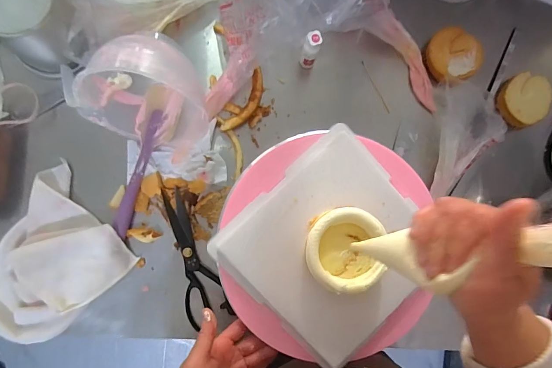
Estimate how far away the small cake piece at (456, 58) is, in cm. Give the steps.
Endpoints: (423, 55), (483, 55)
Actual span ≈ 10.0 cm
Span in the image = 483 - 423 = 60 px
Focal length ≈ 350 px
Distance from the camera = focal length × actual span / span in the image = 350 × 10.0 / 60 = 58.3 cm
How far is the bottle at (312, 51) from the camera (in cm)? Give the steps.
Endpoints: (317, 30), (303, 68)
Actual span ≈ 6.2 cm
Span in the image = √((317 - 303)² + (68 - 30)²) = 40 px
Distance from the camera = focal length × actual span / span in the image = 350 × 6.2 / 40 = 54.2 cm
